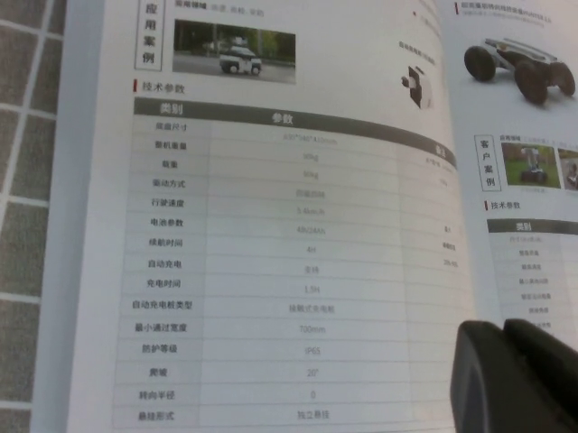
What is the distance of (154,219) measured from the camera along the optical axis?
0.21 meters

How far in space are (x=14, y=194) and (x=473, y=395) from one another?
0.20 m

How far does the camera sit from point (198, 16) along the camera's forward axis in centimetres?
24.5

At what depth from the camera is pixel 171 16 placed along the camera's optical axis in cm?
24.0

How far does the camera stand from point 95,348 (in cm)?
19.5

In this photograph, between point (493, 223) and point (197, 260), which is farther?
point (493, 223)

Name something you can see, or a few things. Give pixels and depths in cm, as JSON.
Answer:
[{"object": "mat", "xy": [27, 180], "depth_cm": 23.5}]

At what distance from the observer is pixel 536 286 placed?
285 millimetres

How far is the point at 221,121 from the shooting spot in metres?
0.23

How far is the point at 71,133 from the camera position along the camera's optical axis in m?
0.22

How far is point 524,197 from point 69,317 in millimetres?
238

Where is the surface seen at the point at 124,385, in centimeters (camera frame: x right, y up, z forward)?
(-5.7, -5.8, 19.5)

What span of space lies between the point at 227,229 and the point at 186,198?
2.1 centimetres

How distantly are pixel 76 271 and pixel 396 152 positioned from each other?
0.15 meters

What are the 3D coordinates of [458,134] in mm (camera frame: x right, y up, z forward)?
(94, 49, 299)

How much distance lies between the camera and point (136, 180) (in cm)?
21.6
